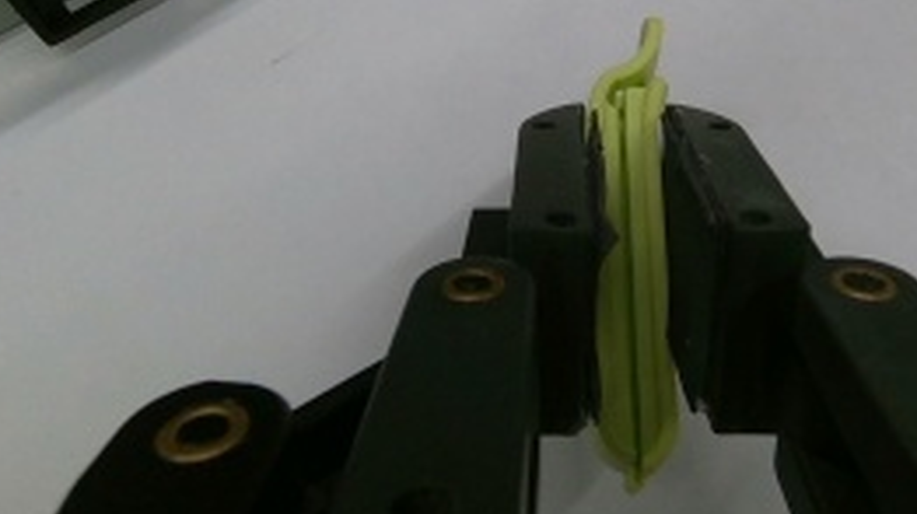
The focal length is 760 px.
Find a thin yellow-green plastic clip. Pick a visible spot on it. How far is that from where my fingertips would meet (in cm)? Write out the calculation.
Where the fingertips would meet: pixel (639, 222), depth ~ 11.4 cm
Thin yellow-green plastic clip: pixel (631, 260), depth ~ 9.4 cm
Ahead = object depth - fingertip depth = 9.4 - 11.4 = -2.0 cm
Right of the fingertips ~ -0.3 cm
Down from the fingertips ~ 0.3 cm
Distance = sqrt(ahead**2 + right**2 + down**2) = sqrt((-2.0)**2 + (-0.3)**2 + 0.3**2) = 2.0 cm
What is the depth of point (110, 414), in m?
0.111
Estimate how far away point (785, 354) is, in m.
0.079
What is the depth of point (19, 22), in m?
0.144
